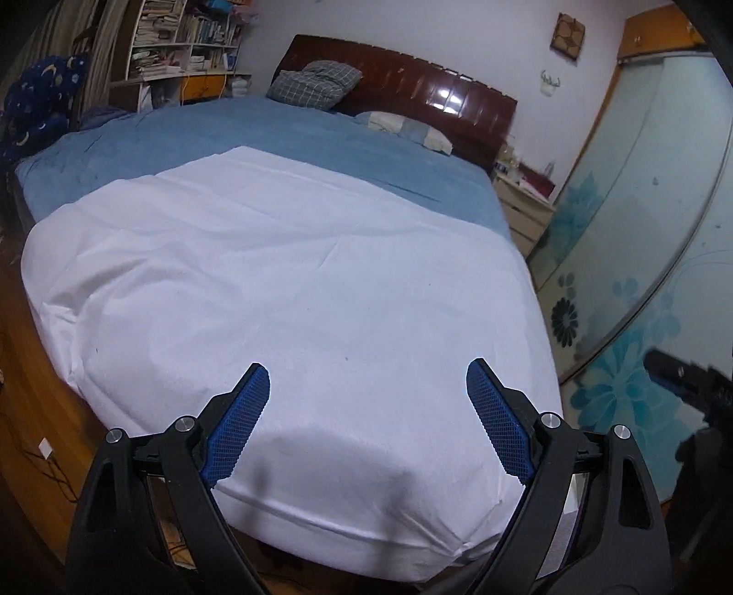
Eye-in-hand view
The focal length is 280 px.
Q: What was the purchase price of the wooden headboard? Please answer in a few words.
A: Cannot be determined from the photo.
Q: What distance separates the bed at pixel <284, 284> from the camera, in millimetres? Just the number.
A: 319
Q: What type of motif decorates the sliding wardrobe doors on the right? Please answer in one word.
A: Floral
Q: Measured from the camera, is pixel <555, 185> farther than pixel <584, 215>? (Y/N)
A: Y
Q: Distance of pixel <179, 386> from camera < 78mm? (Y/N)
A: N
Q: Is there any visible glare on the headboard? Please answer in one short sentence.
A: Yes, bright light is reflected on its glossy surface.
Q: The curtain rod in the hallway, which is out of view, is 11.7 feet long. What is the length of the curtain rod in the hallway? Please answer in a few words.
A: 11.7 feet
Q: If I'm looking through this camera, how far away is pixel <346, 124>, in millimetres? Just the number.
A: 1395
